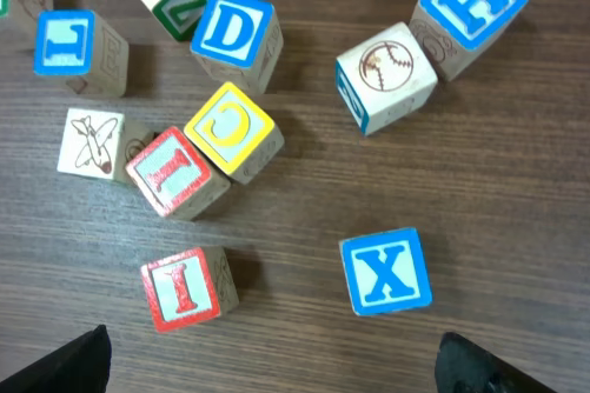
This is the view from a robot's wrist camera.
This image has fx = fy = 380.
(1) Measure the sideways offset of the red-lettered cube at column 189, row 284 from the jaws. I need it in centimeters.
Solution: 3 centimeters left
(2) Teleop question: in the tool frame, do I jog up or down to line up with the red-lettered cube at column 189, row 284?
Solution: down
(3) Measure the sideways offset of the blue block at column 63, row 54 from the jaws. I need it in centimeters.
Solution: 10 centimeters left
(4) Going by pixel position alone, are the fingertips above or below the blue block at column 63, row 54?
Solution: below
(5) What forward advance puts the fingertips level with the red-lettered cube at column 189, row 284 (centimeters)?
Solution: 6 centimeters
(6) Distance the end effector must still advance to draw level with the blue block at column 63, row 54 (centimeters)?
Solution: 11 centimeters
